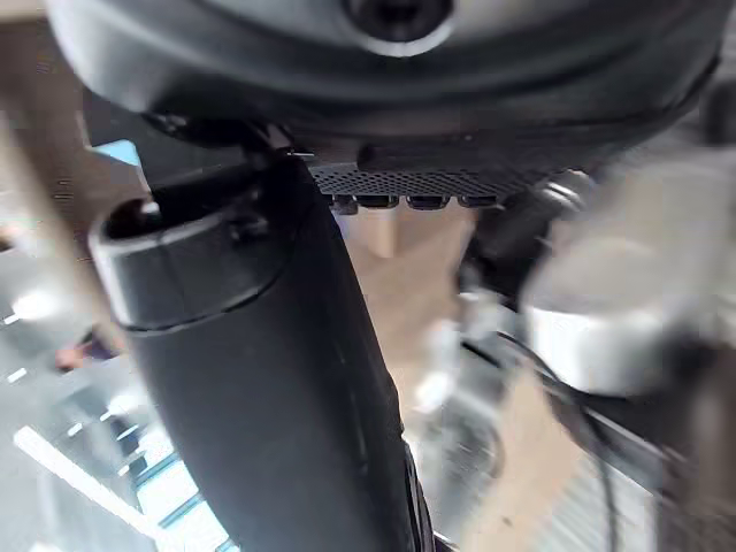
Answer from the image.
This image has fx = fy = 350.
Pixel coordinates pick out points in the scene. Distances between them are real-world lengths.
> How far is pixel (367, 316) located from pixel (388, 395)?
17 mm
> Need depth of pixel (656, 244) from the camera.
225 mm
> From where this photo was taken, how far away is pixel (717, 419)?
191 mm
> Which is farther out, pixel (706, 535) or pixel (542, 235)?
pixel (542, 235)
